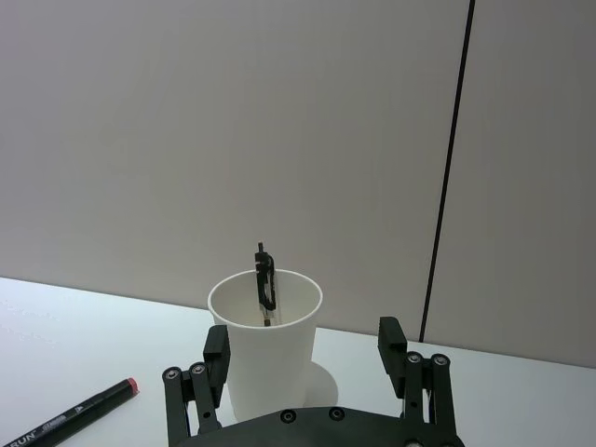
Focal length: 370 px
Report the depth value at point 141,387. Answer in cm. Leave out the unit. 35.1
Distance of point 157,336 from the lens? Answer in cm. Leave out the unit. 41.8
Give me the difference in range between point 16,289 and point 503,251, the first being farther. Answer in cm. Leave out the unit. 14.8
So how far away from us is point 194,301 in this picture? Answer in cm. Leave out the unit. 47.0
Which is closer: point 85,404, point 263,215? point 85,404
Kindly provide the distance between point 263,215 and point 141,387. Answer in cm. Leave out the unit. 20.9
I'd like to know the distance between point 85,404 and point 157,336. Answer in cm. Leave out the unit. 11.6
